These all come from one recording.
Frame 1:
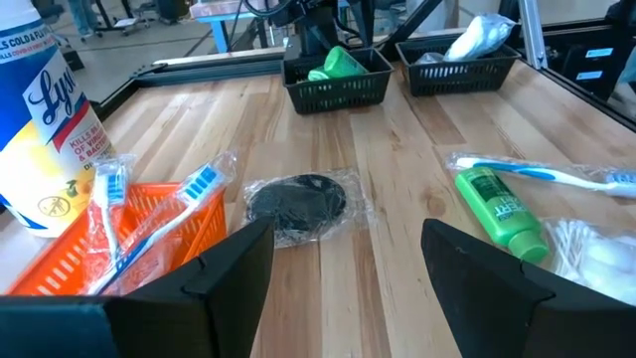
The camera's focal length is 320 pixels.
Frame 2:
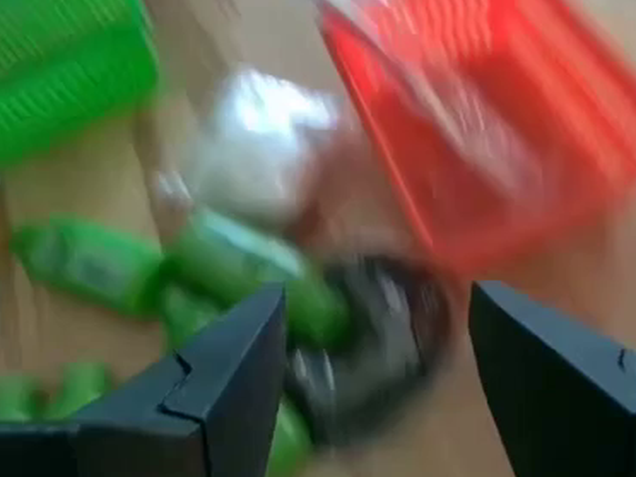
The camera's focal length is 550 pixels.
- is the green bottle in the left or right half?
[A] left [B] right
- [A] left
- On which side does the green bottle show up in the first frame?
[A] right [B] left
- [A] right
